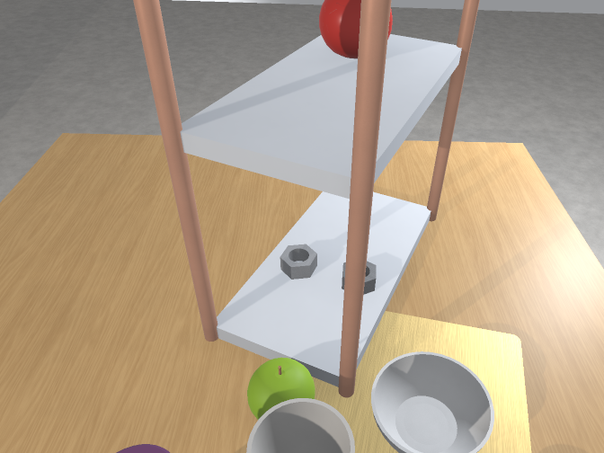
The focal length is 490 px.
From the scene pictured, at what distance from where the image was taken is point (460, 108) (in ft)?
8.707

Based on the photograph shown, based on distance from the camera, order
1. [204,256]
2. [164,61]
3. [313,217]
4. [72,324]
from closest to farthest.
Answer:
1. [164,61]
2. [204,256]
3. [72,324]
4. [313,217]

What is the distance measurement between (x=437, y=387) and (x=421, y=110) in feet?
0.874

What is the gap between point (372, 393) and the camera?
0.433m

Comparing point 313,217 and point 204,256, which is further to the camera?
point 313,217

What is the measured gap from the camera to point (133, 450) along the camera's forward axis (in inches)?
12.99

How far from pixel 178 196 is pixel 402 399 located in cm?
28.1

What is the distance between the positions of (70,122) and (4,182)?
0.546m

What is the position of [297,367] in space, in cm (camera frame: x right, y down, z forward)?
(-0.3, 12.7, 44.3)

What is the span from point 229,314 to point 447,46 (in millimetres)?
387

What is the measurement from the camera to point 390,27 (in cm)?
48.4

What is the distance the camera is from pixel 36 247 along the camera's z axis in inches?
26.00

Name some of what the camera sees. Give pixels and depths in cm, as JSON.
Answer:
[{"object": "bowl", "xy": [431, 405], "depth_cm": 46.1}, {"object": "nut", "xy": [298, 255], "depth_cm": 59.9}]

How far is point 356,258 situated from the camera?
361mm

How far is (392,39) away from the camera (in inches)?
22.04

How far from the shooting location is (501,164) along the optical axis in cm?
81.6

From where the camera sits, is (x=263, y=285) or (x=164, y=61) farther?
(x=263, y=285)

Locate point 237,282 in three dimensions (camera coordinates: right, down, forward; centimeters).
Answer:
(-7.8, 6.9, 60.3)
